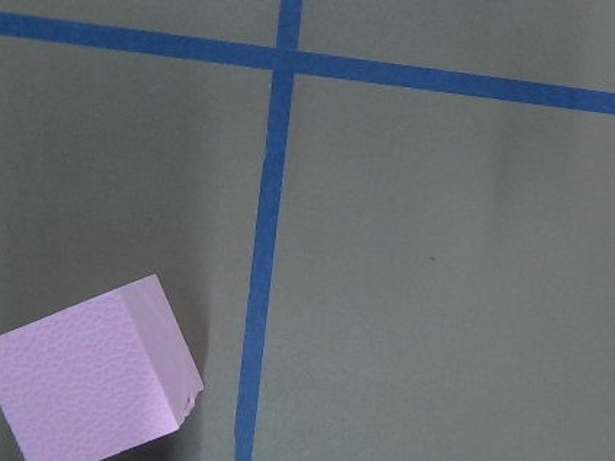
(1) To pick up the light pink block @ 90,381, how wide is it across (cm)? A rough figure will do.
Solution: 8cm
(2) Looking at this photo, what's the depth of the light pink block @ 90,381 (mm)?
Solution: 263mm
